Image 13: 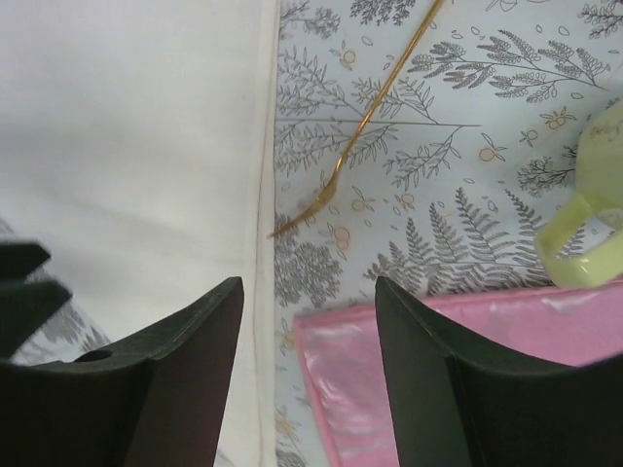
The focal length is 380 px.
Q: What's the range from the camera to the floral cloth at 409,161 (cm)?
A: 25.3
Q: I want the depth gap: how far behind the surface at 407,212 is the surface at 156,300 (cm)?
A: 6.6
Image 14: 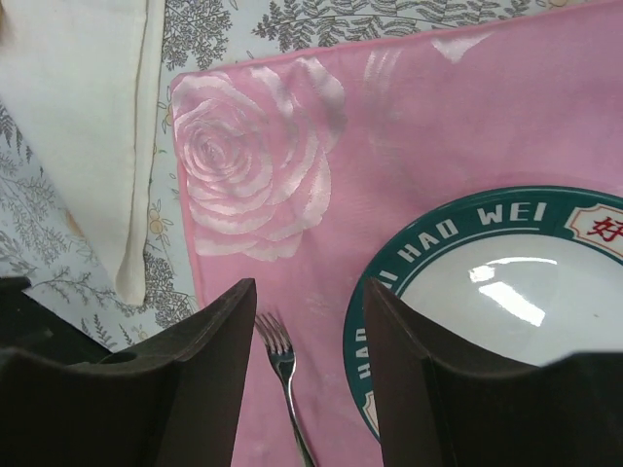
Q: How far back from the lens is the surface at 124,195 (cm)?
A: 30.4
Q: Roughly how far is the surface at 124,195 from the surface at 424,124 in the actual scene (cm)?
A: 23.5
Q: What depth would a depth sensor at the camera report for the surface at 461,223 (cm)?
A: 20.4
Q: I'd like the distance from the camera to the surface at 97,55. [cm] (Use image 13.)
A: 28.2
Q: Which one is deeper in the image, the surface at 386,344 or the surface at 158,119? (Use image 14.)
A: surface at 158,119
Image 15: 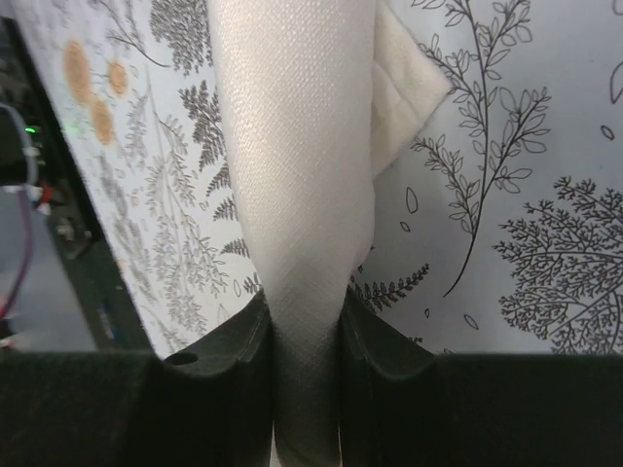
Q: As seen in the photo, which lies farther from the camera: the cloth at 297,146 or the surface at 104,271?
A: surface at 104,271
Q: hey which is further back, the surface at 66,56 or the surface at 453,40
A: surface at 66,56
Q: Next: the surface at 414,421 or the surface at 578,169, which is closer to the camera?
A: surface at 414,421
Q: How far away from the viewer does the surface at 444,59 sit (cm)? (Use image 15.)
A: 10.9
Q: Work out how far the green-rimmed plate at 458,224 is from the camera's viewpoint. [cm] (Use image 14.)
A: 20.4
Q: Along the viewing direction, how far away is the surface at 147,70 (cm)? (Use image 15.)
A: 20.2
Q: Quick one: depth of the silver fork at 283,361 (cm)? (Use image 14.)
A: 28.2
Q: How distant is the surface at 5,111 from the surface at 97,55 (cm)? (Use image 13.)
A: 10.4
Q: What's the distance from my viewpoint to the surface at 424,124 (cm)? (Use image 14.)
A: 20.4
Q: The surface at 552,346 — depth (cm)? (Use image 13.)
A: 24.6
